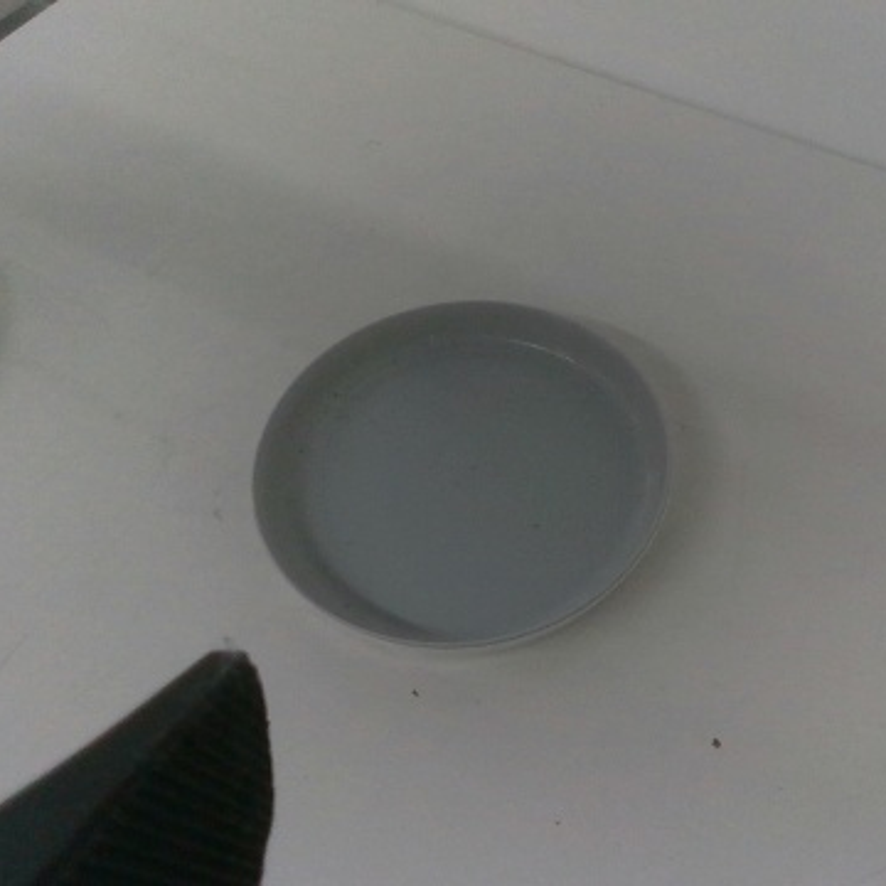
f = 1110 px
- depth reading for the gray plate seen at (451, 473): 20 in
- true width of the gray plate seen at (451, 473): 7 in
